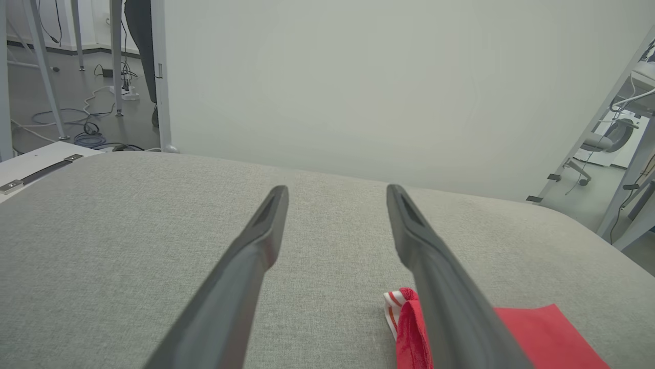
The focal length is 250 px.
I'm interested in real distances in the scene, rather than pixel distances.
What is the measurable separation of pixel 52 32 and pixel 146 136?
1.890m

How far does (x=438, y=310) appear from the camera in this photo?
0.200 feet

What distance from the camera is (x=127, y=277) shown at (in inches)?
8.74

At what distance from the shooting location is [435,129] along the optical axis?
69.5cm

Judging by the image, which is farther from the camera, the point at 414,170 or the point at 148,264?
the point at 414,170

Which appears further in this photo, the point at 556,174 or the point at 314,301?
the point at 556,174

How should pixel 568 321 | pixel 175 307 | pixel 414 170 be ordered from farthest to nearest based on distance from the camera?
pixel 414 170 → pixel 568 321 → pixel 175 307

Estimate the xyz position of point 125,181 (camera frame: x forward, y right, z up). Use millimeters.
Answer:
(343, -284, -8)

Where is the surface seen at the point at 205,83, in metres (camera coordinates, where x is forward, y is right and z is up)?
(0.611, -0.300, 0.228)

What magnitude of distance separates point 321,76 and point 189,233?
47.8 cm

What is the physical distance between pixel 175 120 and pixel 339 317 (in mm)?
655

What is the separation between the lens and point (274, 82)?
617mm

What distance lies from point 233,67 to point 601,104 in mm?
1016

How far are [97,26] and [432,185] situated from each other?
3177 millimetres

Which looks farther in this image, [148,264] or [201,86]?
[201,86]

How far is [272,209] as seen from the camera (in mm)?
89

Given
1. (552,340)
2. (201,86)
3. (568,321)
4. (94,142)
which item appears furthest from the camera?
(94,142)

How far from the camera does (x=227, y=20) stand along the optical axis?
1.786ft

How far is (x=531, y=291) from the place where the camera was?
312 mm

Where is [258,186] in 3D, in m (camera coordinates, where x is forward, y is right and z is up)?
(0.388, -0.107, -0.017)

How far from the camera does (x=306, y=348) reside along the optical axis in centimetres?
20.6

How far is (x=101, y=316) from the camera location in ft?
0.626

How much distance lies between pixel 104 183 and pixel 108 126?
1.236 m
